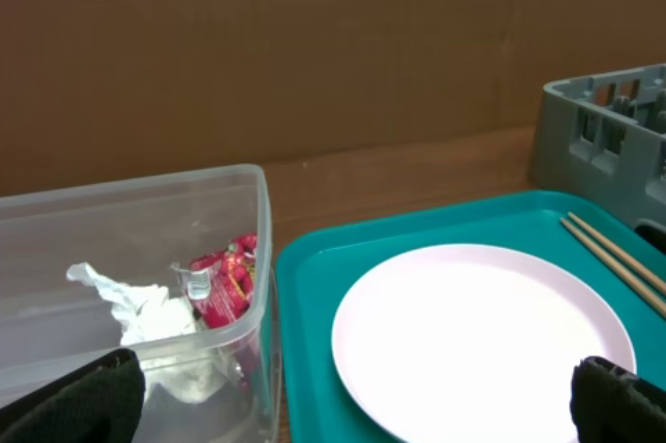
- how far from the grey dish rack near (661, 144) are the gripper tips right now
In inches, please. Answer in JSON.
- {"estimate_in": 14.0}
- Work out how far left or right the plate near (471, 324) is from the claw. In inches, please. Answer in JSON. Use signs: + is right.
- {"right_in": 3.1}
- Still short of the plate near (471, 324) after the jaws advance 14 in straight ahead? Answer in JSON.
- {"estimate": false}
